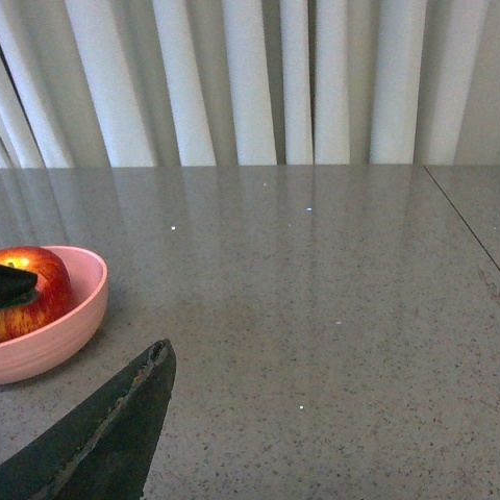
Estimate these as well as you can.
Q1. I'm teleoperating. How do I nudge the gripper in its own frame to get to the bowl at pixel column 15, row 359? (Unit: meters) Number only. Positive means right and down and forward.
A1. [-0.185, 0.117, 0.114]

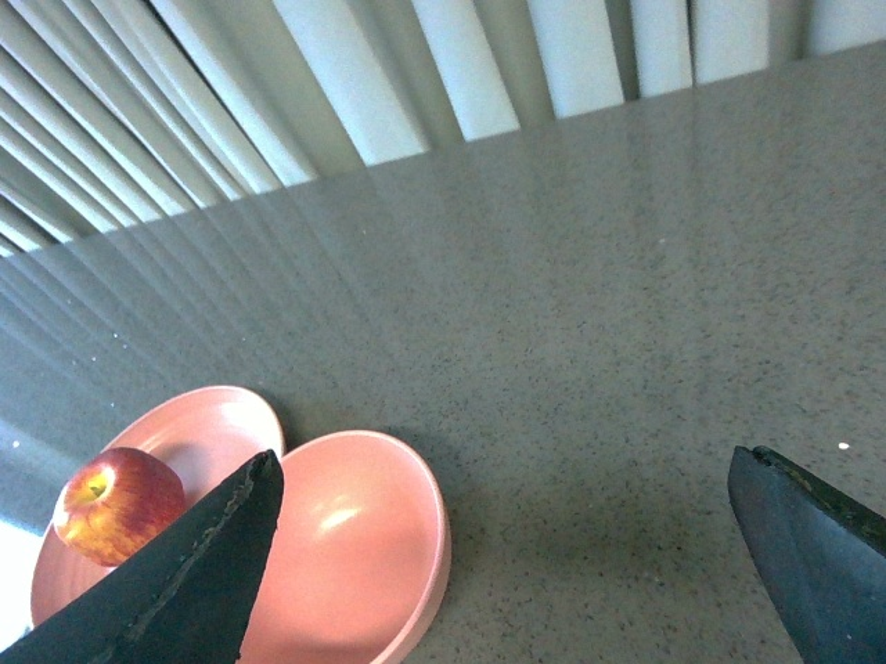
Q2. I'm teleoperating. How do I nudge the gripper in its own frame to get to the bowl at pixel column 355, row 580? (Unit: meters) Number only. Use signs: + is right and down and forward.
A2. [-0.060, 0.211, 0.129]

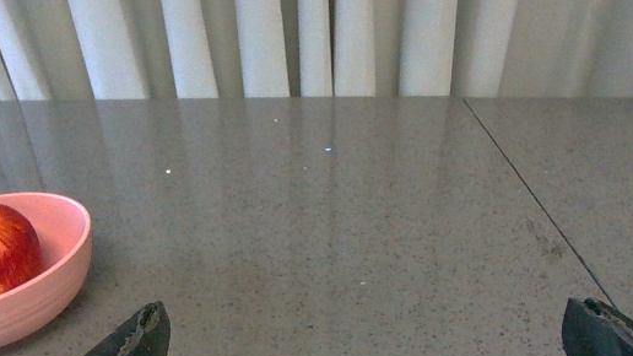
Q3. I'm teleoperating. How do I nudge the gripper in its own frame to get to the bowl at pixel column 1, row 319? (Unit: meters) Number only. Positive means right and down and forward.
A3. [-0.178, 0.118, 0.120]

